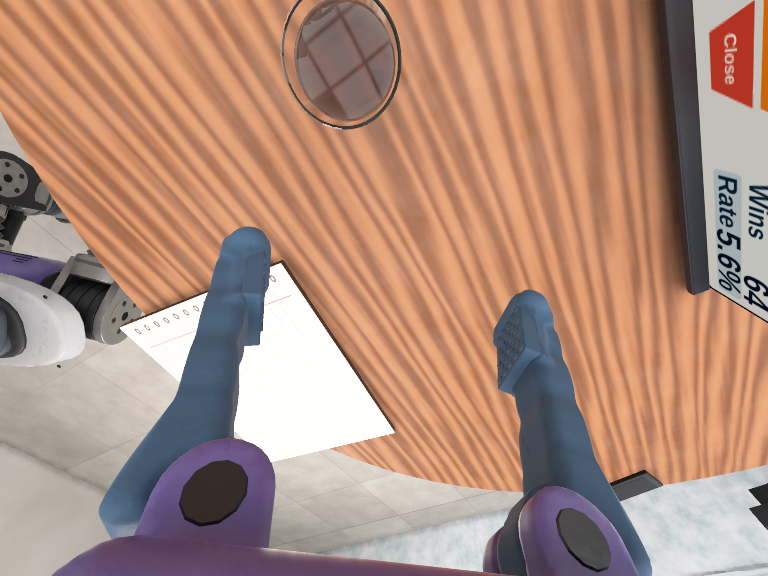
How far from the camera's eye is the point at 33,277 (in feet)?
2.210

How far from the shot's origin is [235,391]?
0.240 ft

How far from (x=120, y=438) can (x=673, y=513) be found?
3320 millimetres

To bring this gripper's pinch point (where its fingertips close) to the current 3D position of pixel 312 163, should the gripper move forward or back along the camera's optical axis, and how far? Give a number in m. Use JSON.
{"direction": "forward", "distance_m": 0.181}

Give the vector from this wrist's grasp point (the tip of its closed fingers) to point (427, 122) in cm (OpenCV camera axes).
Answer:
(3.8, -15.6, 16.0)

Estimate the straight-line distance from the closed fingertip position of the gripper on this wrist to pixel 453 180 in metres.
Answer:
0.229

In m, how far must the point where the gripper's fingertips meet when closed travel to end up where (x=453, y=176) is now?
0.228

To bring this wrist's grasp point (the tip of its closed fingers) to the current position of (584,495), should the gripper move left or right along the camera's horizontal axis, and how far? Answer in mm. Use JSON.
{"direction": "right", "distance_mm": 39}

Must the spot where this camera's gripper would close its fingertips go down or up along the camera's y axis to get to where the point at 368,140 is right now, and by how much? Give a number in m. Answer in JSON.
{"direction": "up", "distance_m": 0.143}

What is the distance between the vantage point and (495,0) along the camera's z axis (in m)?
0.249

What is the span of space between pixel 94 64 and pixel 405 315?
39.5 centimetres

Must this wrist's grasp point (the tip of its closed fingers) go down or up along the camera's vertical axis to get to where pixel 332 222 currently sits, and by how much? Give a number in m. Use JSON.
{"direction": "up", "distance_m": 0.073}

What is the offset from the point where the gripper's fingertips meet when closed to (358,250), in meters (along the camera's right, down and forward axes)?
(-0.033, -0.044, 0.232)

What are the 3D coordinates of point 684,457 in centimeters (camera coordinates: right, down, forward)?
(56.4, 31.8, 58.7)

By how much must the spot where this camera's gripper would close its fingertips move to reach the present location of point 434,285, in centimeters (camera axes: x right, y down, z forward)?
(6.0, -0.3, 25.7)

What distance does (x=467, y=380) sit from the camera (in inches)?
19.05

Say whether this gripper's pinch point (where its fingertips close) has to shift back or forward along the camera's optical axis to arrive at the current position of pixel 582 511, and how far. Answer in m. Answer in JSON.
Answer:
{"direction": "back", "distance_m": 0.075}

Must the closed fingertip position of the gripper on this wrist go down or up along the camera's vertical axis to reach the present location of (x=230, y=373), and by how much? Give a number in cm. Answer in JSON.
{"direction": "down", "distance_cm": 2.0}

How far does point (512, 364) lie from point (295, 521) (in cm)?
305.8

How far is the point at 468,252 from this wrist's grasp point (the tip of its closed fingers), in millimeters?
254
